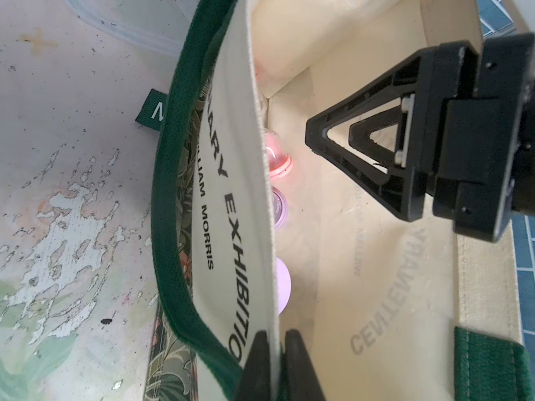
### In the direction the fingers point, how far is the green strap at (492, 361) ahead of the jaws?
approx. 3.4 cm

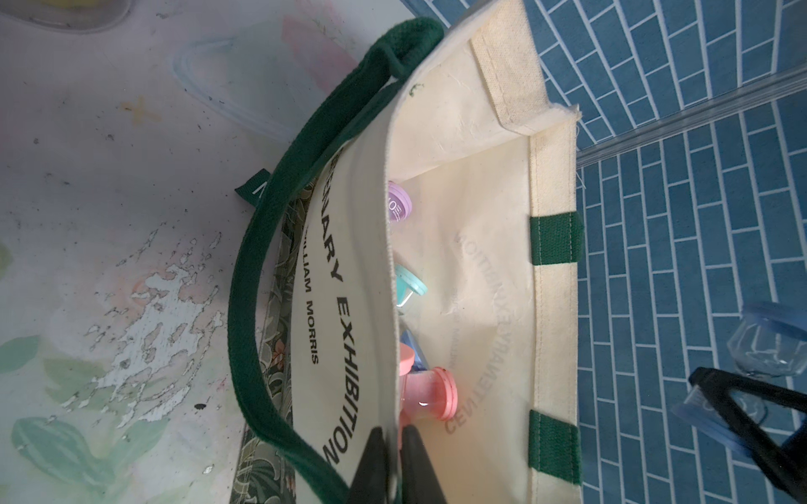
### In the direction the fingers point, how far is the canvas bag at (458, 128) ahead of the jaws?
approx. 16.0 cm

